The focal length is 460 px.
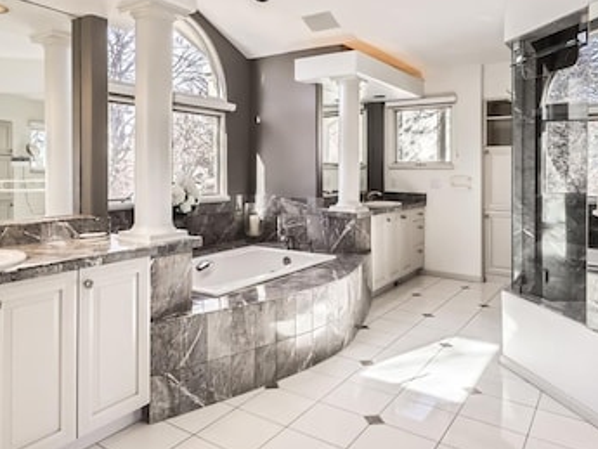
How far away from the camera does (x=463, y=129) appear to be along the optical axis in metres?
5.65

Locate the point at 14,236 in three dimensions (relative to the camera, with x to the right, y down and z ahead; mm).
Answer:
(-1505, 57, 2341)

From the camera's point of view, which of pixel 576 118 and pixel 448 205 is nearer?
pixel 576 118

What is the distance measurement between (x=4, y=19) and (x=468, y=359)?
3755 millimetres

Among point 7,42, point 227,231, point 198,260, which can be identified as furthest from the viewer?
point 227,231

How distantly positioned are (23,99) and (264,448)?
2303mm

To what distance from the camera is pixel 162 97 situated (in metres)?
2.60

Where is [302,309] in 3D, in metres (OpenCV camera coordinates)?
(0.00, 0.56, 3.27)

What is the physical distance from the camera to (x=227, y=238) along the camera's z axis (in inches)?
199

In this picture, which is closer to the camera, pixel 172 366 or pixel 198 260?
pixel 172 366

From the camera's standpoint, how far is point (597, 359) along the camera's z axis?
270 cm

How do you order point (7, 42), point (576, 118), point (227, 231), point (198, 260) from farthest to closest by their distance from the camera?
1. point (227, 231)
2. point (198, 260)
3. point (576, 118)
4. point (7, 42)

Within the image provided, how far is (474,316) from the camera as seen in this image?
456 cm

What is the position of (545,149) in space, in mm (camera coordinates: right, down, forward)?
(1672, -536, 3299)

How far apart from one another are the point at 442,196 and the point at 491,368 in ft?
9.30

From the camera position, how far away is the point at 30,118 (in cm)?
253

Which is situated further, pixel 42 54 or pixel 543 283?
pixel 543 283

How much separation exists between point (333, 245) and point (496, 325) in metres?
1.58

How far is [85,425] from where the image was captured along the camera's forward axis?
7.28 ft

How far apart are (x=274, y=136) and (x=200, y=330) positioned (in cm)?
294

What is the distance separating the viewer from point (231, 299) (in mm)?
2984

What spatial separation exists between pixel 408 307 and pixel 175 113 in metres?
3.04

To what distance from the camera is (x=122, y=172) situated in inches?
161
